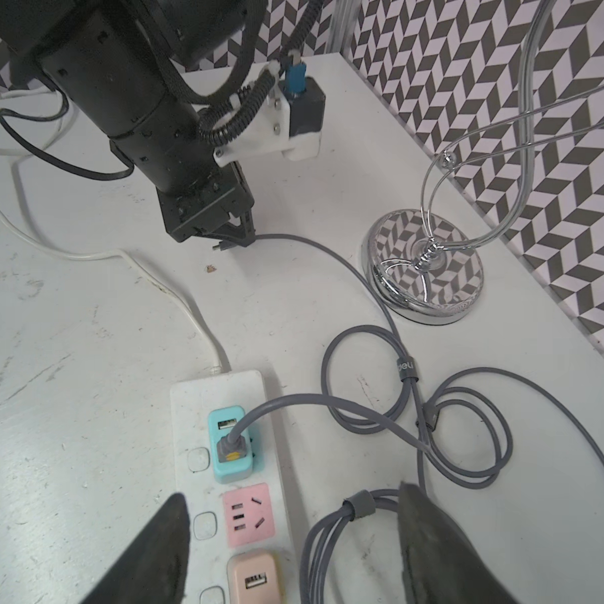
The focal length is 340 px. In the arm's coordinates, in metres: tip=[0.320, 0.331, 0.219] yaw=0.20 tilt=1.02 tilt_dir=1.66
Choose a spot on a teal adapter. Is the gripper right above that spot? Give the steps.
Teal adapter: pixel (233, 470)
Going straight down, the gripper lands at: (225, 522)
Error right in the image ≈ 0.001 m
Error up in the image ≈ 0.028 m
Image right, in the arm's axes = (cos(yaw), sin(yaw)) = (cos(0.20), sin(0.20)) = (0.980, 0.199)
Image up, in the arm's axes = (-sin(yaw), cos(yaw)) = (-0.199, 0.980)
Move = error right × image right + error up × image up = 0.001 × (0.980, 0.199) + 0.028 × (-0.199, 0.980) = (-0.005, 0.028) m
New position = tip + move = (0.320, 0.331) + (-0.005, 0.028) = (0.315, 0.359) m
Length of the move = √((-0.005)² + 0.028²) = 0.028 m
Lined up (within 0.02 m)? 0.028 ≥ 0.02, so no
